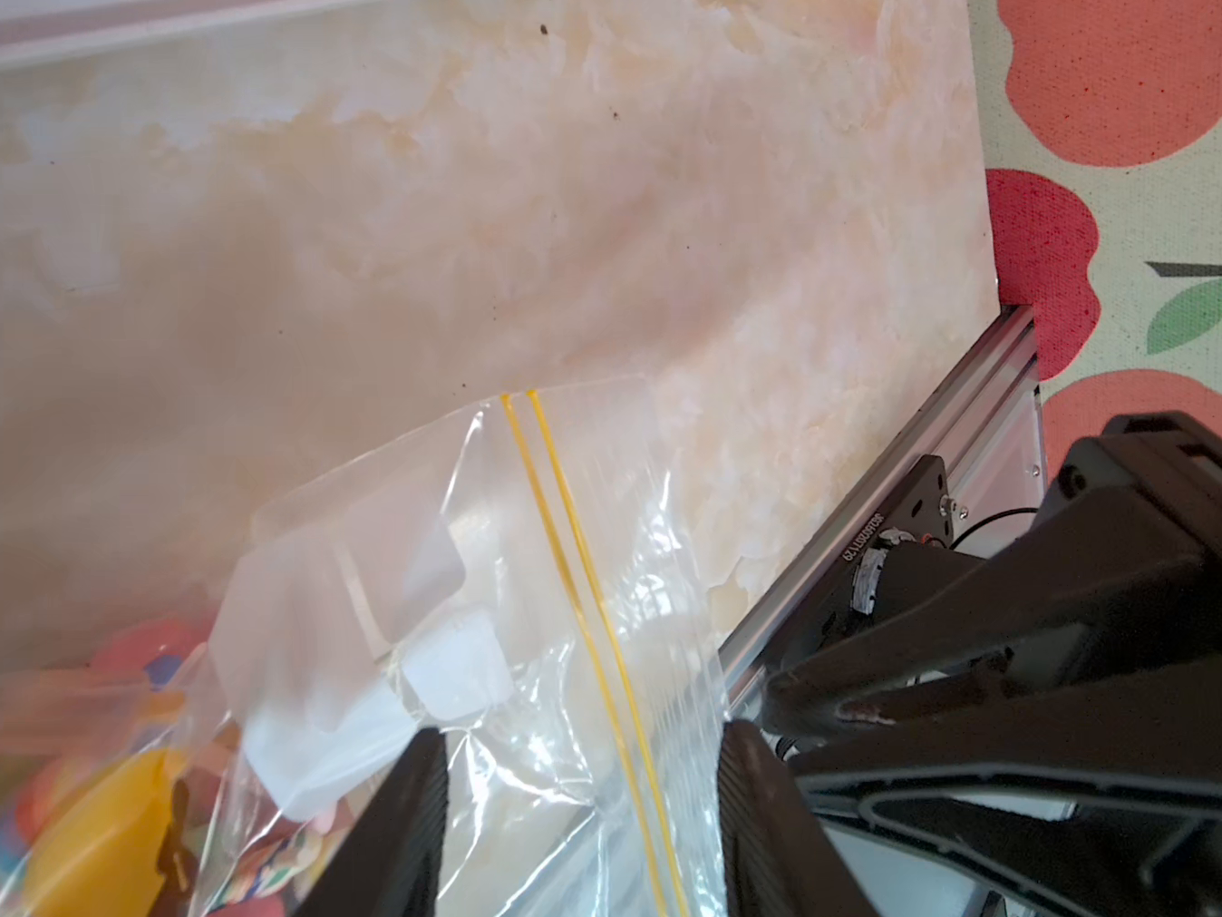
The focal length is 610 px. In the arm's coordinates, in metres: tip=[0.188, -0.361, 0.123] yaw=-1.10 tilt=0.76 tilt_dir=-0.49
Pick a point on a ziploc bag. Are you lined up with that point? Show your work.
Ziploc bag: at (36, 814)
Where the gripper would land if it went straight down: (464, 665)
Offset right in the image ~ -0.068 m
Offset up in the image ~ -0.014 m
Image right, in the arm's axes = (cos(yaw), sin(yaw)) = (cos(-1.10), sin(-1.10)) = (0.454, -0.891)
Image up, in the arm's axes = (-sin(yaw), cos(yaw)) = (0.891, 0.454)
Move = offset right * image right + offset up * image up = -0.068 * (0.454, -0.891) + (-0.014) * (0.891, 0.454) = (-0.043, 0.054) m
Target = tip + move = (0.188, -0.361) + (-0.043, 0.054) = (0.145, -0.307) m
Distance to move = sqrt((-0.043)**2 + 0.054**2) = 0.069 m
Lined up (within 0.02 m)? 0.069 >= 0.02, so no
